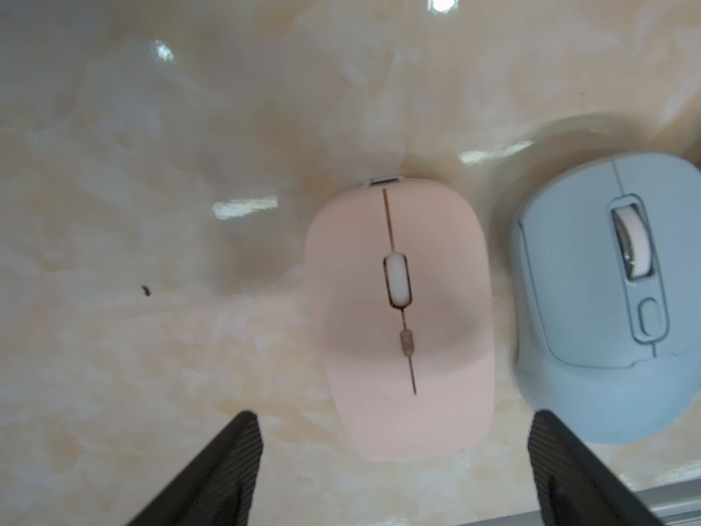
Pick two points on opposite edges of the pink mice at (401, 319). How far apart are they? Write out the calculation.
True size ~ 5.5 cm
Opposite edges: (316, 330), (491, 308)
Size in the image = sqrt((491 - 316)**2 + (330 - 308)**2) = 176 px
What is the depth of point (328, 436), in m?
0.155
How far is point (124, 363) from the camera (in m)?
0.133
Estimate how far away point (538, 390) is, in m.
0.128
